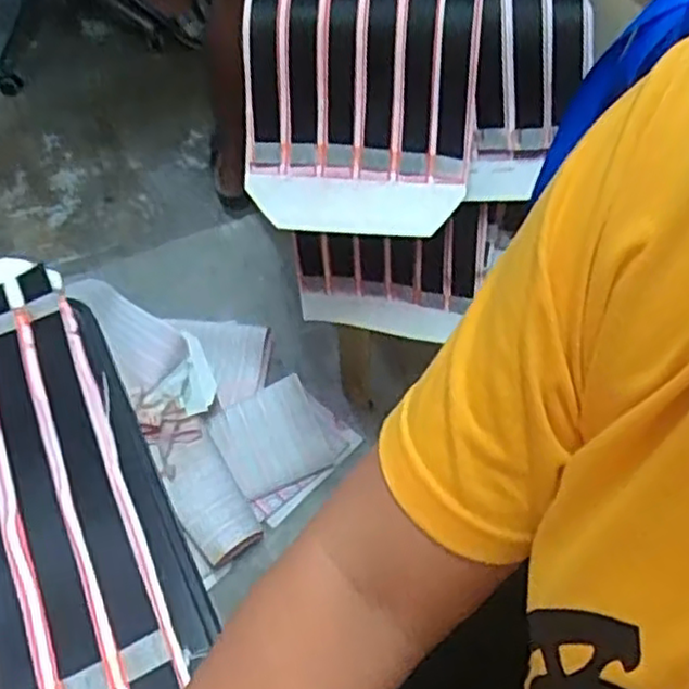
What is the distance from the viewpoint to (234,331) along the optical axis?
138.4cm

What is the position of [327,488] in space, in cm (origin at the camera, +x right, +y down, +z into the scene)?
(-2.8, 23.2, 126.9)

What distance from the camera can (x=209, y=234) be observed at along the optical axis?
1599 mm

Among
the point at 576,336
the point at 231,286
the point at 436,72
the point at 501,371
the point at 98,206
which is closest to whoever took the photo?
the point at 576,336

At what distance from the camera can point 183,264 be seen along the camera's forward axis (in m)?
1.50

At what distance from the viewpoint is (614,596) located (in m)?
0.27

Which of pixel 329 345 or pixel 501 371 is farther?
pixel 329 345

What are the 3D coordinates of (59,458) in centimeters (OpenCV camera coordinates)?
(-18.9, 7.5, 52.9)

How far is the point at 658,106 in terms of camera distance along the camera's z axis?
0.846 feet

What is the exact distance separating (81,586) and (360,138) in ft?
1.51

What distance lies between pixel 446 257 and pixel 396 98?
175 mm

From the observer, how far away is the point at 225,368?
135.9 centimetres

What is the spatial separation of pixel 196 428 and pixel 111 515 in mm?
713

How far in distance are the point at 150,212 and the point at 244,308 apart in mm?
390

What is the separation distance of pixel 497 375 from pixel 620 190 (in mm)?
83

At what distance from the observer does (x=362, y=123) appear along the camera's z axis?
0.74 meters

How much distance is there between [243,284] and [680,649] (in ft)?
4.38

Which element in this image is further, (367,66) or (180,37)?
(180,37)

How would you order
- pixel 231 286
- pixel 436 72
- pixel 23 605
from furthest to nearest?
pixel 231 286, pixel 436 72, pixel 23 605

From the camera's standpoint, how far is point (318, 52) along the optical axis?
72.5 cm

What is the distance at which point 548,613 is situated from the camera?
0.29m

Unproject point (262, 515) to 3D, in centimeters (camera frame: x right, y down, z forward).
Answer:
(-12.8, 26.7, 123.4)

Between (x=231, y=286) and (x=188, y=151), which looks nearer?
(x=231, y=286)
